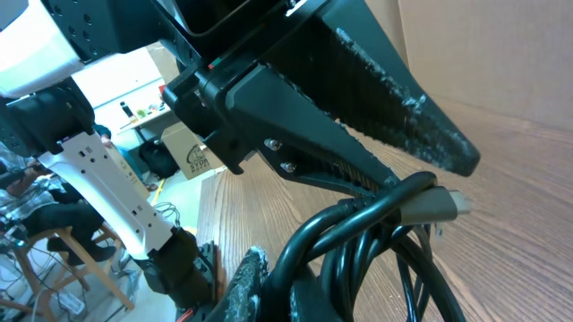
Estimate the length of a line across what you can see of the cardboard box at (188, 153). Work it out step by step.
Physical span ≈ 66.2 cm
Opposite edges: (171, 126), (201, 172)
Span in the image = √((201 - 171)² + (172 - 126)²) = 55 px
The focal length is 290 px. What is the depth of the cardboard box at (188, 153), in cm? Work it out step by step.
Distance = focal length · physical span / span in the image = 290 · 66.2 / 55 = 349.1 cm
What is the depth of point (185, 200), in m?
3.035
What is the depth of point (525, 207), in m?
0.453
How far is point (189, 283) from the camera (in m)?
0.479
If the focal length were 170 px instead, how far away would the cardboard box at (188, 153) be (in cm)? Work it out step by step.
Distance = focal length · physical span / span in the image = 170 · 66.2 / 55 = 204.6 cm
